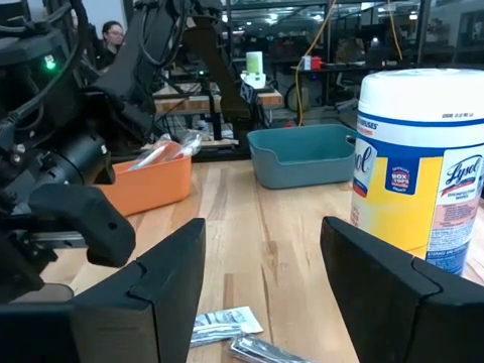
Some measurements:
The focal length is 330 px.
I need to move sideways to line up with the packet, and the move is 29 millimetres left.
Counting only the direction the gripper points, the wipes tub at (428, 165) is ahead of the jaw tips by 133 millimetres.
The side of the gripper that the wipes tub is on is the right.
Measured along the approach axis, the fingertips are short of the packet by 134 millimetres.
In the wrist camera frame, the gripper points at the packet by going down.
